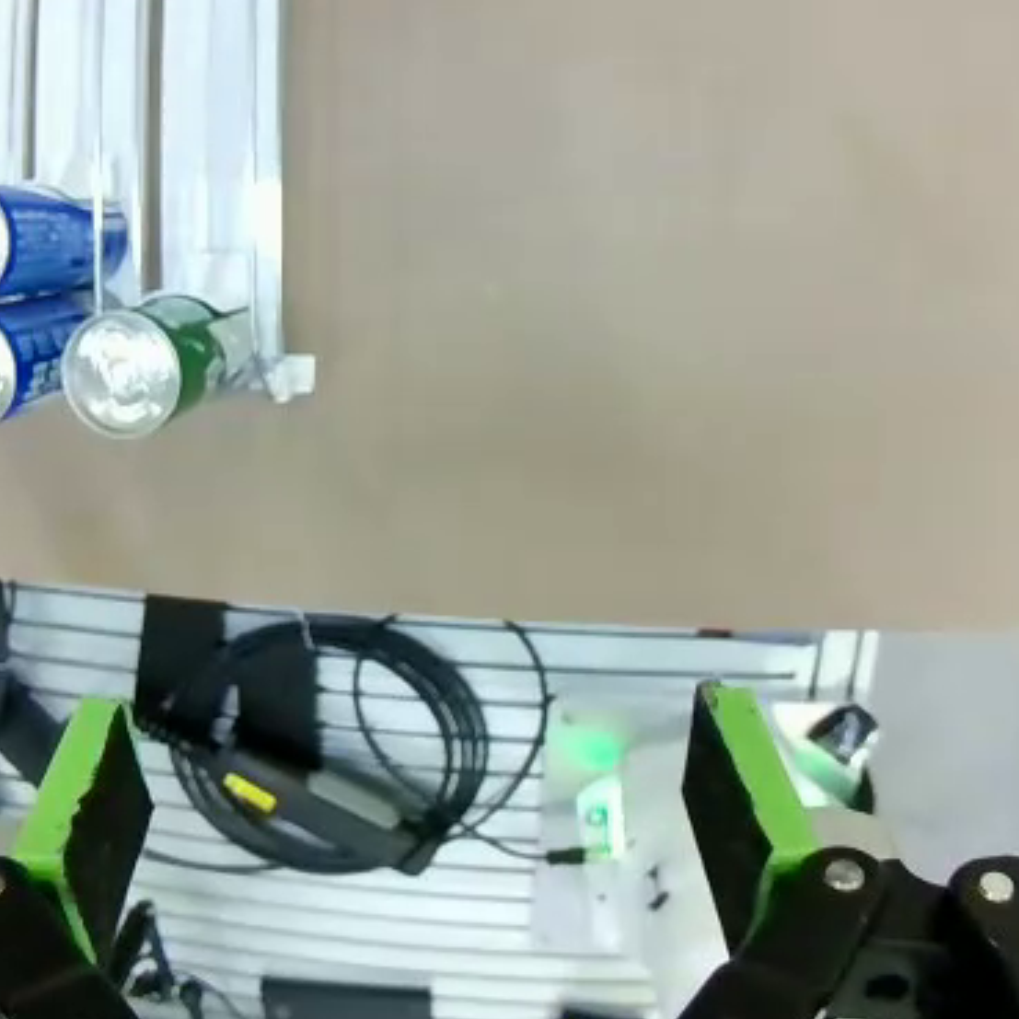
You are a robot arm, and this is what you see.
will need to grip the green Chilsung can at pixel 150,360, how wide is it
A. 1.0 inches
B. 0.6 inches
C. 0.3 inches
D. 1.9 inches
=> D
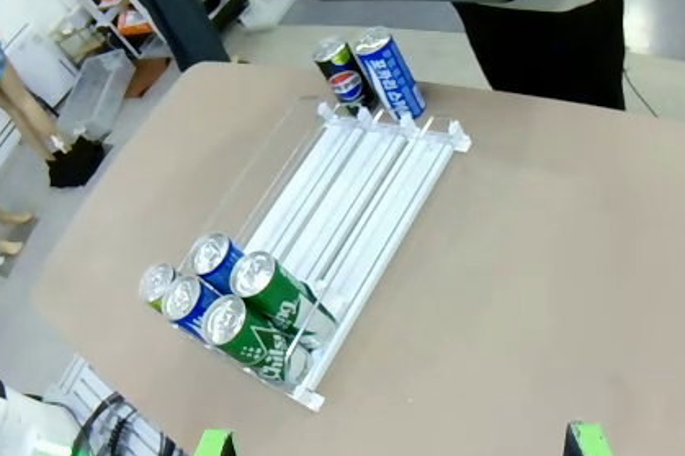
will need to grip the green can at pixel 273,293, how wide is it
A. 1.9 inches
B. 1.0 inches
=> A
